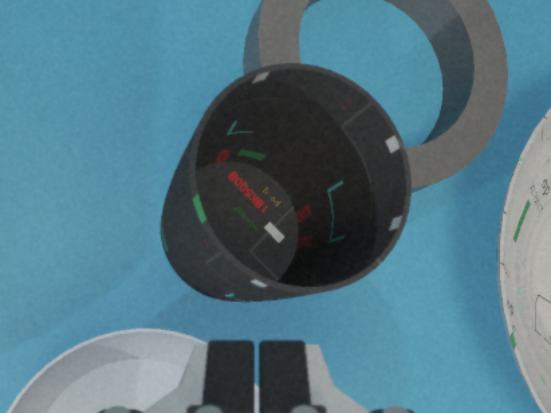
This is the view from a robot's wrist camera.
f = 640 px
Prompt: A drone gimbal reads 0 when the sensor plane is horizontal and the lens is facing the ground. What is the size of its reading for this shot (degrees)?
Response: 20

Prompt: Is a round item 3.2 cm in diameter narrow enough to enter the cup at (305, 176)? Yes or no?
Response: Yes.

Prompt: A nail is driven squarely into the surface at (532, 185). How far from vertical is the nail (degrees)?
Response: 40

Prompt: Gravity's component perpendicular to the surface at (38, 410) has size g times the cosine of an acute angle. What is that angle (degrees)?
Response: 58

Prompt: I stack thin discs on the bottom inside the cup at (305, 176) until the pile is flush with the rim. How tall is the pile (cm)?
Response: 8.5

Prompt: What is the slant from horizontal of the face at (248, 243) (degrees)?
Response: 0

